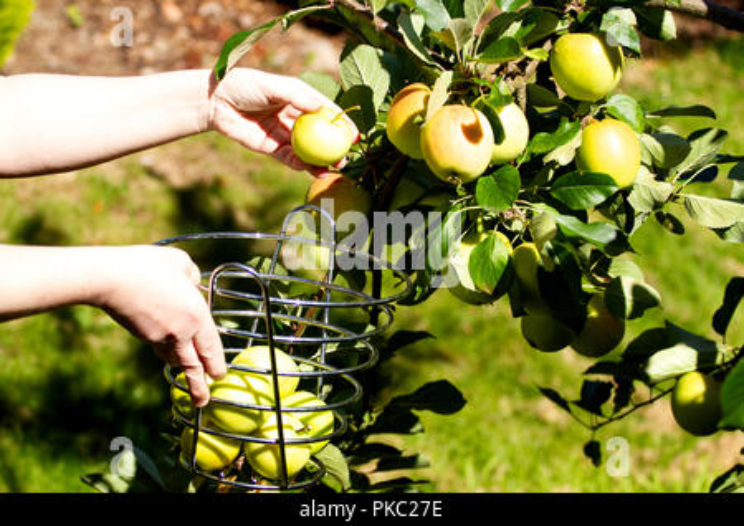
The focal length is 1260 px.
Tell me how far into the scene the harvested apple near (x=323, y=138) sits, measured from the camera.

4.3 ft

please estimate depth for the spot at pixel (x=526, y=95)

4.2 ft

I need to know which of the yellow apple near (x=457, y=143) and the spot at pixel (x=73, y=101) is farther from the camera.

the spot at pixel (x=73, y=101)

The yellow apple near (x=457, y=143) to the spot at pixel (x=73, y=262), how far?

1.2 ft

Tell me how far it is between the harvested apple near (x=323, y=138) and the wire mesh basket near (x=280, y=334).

0.8 ft

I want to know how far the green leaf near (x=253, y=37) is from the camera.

4.1 ft

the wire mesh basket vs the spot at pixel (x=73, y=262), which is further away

the wire mesh basket

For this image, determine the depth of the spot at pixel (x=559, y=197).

4.0 ft

